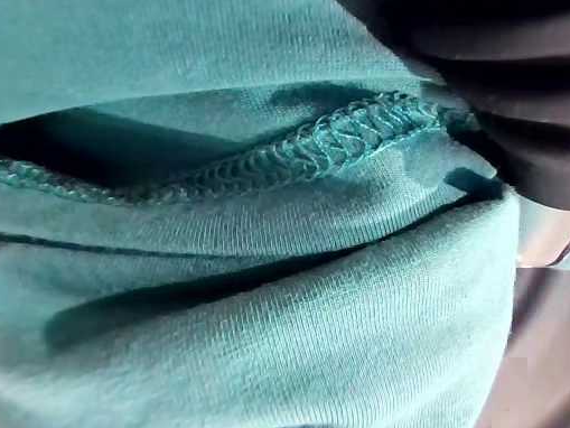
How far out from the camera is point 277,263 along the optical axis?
6.6cm

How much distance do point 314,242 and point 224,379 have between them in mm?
29

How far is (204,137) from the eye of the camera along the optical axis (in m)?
0.065

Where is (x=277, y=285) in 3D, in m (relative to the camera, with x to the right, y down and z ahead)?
(-0.001, 0.014, 0.066)

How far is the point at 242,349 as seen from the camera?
0.063 meters

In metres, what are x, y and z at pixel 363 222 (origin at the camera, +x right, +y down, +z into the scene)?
(0.016, 0.002, 0.067)

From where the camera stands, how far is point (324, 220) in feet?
0.217

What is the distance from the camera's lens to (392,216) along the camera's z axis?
6.8cm

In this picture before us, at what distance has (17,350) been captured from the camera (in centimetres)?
6.0

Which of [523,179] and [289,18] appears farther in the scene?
[523,179]

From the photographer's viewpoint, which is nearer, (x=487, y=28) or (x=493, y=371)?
(x=487, y=28)

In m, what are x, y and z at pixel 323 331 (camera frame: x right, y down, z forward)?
(0.007, 0.022, 0.063)

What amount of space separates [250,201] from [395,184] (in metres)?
0.030

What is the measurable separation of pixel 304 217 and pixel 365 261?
1.5 centimetres

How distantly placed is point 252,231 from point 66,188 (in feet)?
0.122

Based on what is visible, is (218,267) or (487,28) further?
(218,267)

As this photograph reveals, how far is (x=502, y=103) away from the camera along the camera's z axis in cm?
5.6

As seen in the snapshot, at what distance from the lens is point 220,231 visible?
0.066 meters

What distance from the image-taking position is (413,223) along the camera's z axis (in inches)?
2.74
